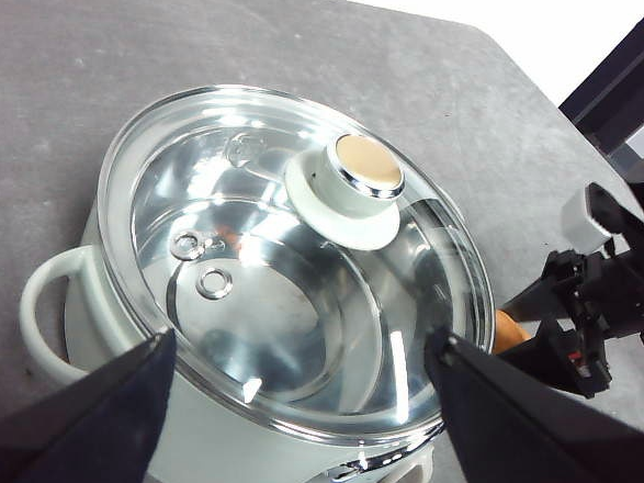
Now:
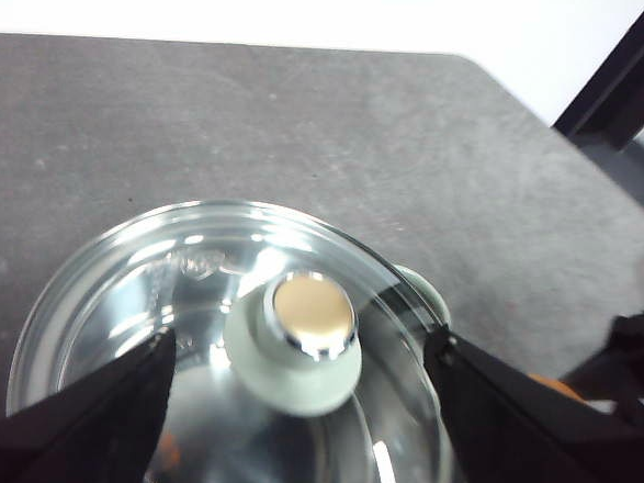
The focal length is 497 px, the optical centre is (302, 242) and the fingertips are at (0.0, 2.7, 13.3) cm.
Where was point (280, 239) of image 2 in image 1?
[323, 139]
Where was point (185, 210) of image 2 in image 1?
[242, 92]
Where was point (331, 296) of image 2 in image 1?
[384, 157]
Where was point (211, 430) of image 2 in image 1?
[244, 306]
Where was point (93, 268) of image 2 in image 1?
[162, 123]
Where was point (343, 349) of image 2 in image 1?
[391, 196]
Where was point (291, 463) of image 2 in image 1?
[305, 351]
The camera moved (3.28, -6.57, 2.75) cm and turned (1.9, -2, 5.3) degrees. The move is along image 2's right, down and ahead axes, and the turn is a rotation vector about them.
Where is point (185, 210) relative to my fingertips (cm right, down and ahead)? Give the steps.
Match in image 1: (242, 92)
Lens distortion: small
With the camera's turn undone = (242, 92) rotated by (-1.9, 2, -5.3) degrees = (247, 116)
Shift in y = 116 - 210 = -94 px
Pixels from centre = 116 - 242 = -126 px
Depth = (focal length * move down - pixels from centre * move ahead) / shift = (497 * (-6.57) - (-126) * 2.75) / (-94) = (-3265.29 - (-346.5)) / (-94) = -2918.79 / (-94) = 31.1 cm
Right of the camera = (x - centre x) * depth / focal length = (185 - 302) * 31.1 / 497 = -7.3 cm
Down from the camera = (y - centre y) * depth / focal length = (210 - 242) * 31.1 / 497 = -2.0 cm
From the fingertips = (right, down, depth) - fingertips = (-7.3, -2.0, 31.1) - (0.0, 2.7, 13.3) = (-7.3, -4.7, 17.8) cm
Between the fingers? no
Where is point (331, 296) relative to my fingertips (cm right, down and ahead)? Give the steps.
Match in image 1: (384, 157)
Lens distortion: small
With the camera's turn undone = (384, 157) rotated by (-1.9, 2, -5.3) degrees = (394, 165)
Shift in y = 165 - 296 = -131 px
Pixels from centre = 165 - 242 = -77 px
Depth = (focal length * move down - pixels from centre * move ahead) / shift = (497 * (-6.57) - (-77) * 2.75) / (-131) = (-3265.29 - (-211.75)) / (-131) = -3053.54 / (-131) = 23.3 cm
Right of the camera = (x - centre x) * depth / focal length = (331 - 302) * 23.3 / 497 = 1.4 cm
Down from the camera = (y - centre y) * depth / focal length = (296 - 242) * 23.3 / 497 = 2.5 cm
From the fingertips = (right, down, depth) - fingertips = (1.4, 2.5, 23.3) - (0.0, 2.7, 13.3) = (1.4, -0.2, 10.0) cm
Between the fingers? no
